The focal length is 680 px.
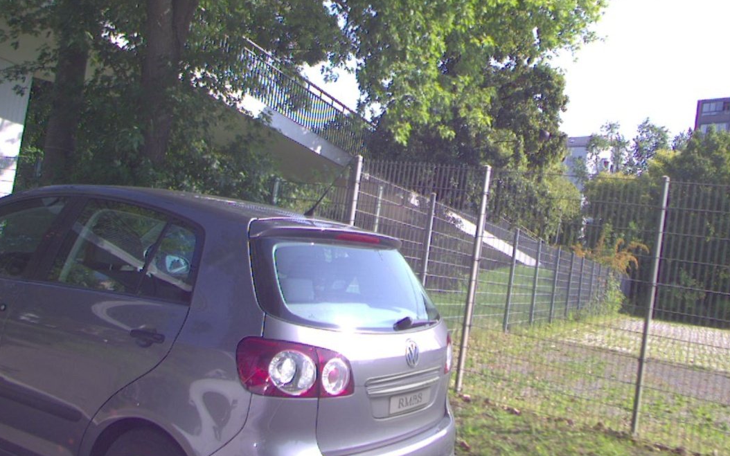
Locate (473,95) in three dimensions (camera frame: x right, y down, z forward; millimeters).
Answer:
(1594, -1872, 10042)

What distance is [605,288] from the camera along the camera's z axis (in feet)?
96.2

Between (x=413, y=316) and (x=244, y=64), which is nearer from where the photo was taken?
(x=413, y=316)

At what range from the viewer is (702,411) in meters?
8.09

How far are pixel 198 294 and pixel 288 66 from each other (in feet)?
20.8

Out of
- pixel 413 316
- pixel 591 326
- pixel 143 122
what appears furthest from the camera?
pixel 591 326

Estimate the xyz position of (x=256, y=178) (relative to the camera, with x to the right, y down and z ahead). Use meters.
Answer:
(-1.37, -0.60, 8.72)

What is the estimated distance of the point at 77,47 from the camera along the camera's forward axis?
9.34 m

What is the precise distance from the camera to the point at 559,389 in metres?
8.35

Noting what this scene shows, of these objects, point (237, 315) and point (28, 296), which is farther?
point (237, 315)

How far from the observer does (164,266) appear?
331 cm

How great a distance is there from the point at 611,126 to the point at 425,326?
7695 cm

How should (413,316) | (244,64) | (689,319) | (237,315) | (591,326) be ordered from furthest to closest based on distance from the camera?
(689,319), (591,326), (244,64), (237,315), (413,316)

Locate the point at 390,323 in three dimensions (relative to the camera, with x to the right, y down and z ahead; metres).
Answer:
(0.11, 0.39, 2.85)

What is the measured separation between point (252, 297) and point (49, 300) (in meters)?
1.04

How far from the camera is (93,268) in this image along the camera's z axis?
9.80 ft

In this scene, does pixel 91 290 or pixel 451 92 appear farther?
pixel 451 92

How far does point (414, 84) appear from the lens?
28.2ft

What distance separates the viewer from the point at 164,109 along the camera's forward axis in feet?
27.1

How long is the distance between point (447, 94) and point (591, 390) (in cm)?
414

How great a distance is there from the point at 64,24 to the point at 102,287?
6.59m

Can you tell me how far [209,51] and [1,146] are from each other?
6.67m

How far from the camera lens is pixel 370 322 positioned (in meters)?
2.86
